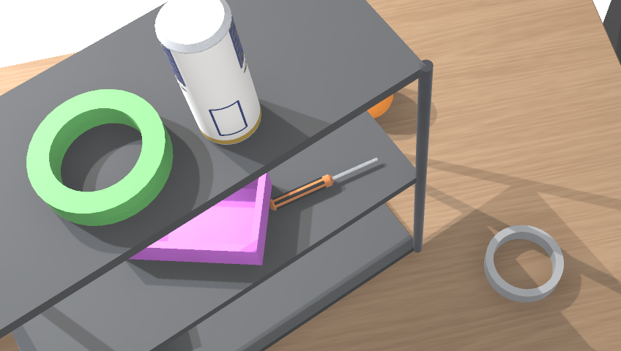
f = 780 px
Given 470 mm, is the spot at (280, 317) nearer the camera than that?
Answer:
no
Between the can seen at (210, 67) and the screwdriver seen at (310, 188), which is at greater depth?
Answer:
screwdriver
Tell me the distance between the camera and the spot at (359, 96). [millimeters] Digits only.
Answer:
639
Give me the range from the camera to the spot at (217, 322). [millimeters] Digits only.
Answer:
984
